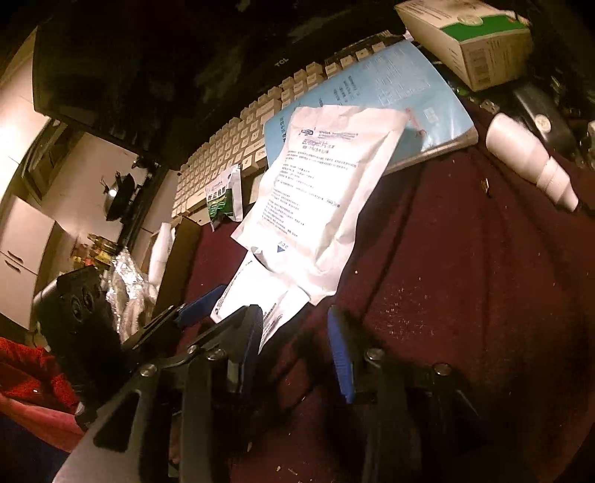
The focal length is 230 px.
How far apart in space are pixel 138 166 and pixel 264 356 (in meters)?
1.462

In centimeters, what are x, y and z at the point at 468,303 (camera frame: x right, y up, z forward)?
(8.0, -2.4, 8.2)

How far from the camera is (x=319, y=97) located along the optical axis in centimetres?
16.8

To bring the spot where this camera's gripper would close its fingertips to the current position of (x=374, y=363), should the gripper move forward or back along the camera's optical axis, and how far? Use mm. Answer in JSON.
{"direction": "back", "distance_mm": 57}

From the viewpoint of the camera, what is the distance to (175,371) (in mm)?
73

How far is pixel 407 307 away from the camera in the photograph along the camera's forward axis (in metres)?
0.104

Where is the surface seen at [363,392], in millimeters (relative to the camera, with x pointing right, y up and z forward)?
(23, -47, 63)

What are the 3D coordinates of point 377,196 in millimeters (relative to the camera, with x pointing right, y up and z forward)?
(53, 35, 137)

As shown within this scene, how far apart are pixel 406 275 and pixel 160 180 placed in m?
1.180

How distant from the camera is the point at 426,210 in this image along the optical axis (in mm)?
109

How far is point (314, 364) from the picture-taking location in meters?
0.135

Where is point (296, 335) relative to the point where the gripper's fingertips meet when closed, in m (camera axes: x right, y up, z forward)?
(0.000, -0.021, 0.022)

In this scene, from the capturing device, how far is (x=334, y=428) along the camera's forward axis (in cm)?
11.0

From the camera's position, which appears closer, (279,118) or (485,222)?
(485,222)

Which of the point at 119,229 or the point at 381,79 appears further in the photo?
the point at 119,229

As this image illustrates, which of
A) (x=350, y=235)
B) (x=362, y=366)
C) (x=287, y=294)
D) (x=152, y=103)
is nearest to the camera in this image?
(x=362, y=366)

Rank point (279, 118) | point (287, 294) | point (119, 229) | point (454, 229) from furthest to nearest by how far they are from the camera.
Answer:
point (119, 229) → point (279, 118) → point (287, 294) → point (454, 229)

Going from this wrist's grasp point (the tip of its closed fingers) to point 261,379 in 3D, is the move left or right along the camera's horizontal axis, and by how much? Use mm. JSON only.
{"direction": "left", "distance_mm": 27}

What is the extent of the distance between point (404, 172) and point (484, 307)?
0.092 metres

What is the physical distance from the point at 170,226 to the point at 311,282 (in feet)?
0.780

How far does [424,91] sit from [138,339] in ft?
0.850

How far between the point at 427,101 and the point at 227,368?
175 mm

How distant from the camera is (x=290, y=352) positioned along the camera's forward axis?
150mm

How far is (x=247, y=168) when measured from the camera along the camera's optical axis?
8.93 inches

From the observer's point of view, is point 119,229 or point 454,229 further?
point 119,229

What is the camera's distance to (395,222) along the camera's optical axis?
0.403 ft

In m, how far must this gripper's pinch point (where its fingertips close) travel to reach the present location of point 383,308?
0.049
